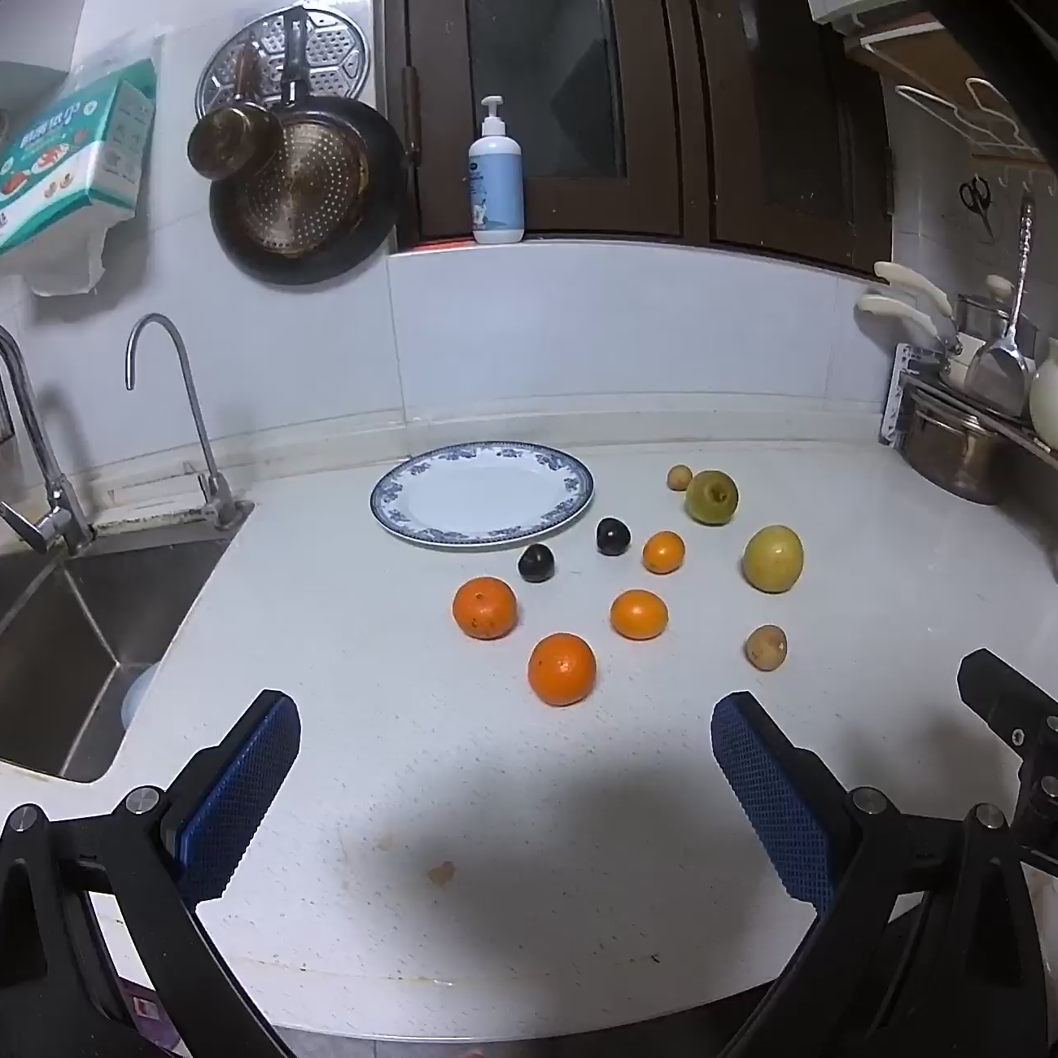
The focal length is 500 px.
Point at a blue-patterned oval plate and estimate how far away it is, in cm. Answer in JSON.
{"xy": [486, 494], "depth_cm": 49.0}
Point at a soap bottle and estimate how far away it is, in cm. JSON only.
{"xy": [495, 155], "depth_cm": 40.9}
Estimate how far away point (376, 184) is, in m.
0.39
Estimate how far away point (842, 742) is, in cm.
22.5
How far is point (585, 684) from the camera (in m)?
0.26
